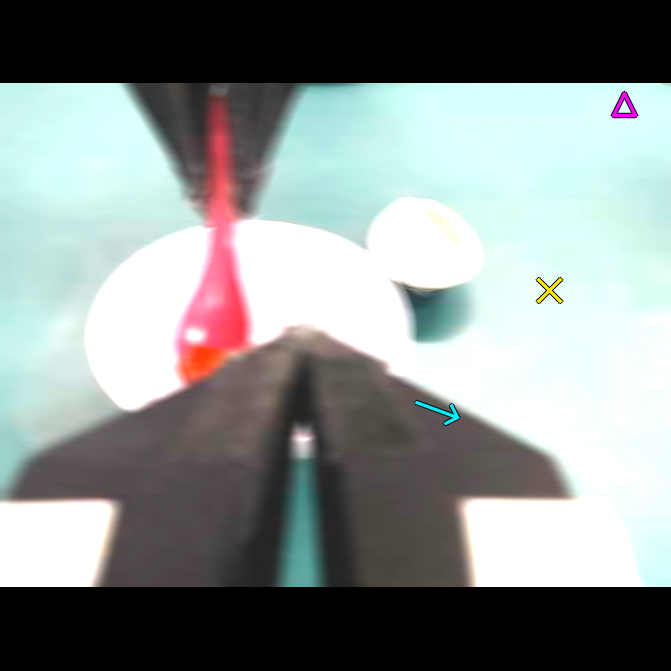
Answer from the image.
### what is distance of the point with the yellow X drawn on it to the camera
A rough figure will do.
51 cm

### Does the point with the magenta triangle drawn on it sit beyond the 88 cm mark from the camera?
no

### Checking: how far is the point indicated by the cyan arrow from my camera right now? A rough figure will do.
8 cm

